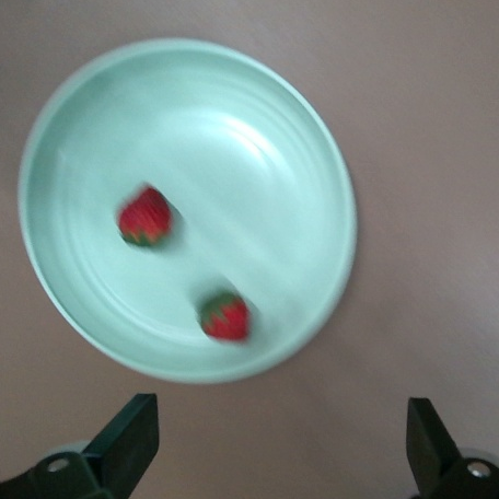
quick q: the plate at (188,118) or the red strawberry at (144,217), which is smaller in real life?
(1) the plate
(2) the red strawberry
Answer: (2)
Which direction in the image, down or up, should the red strawberry at (144,217) be moved toward the plate at (188,118)?
(1) up
(2) down
Answer: (1)
Without touching the camera, which way should the red strawberry at (144,217) be moved sideways so that it's centred horizontally in the frame?
(1) left
(2) right
Answer: (2)
